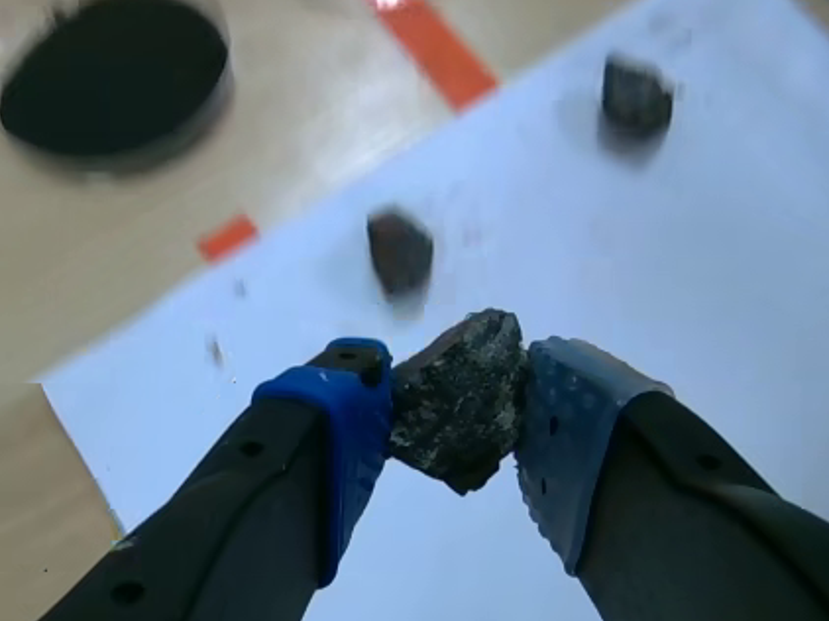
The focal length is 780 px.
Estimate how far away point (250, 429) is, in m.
0.11
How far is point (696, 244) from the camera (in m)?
0.25
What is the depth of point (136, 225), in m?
0.25
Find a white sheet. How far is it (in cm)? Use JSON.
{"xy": [773, 234], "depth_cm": 25.1}
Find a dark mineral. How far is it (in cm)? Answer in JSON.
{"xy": [460, 390], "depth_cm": 13.7}
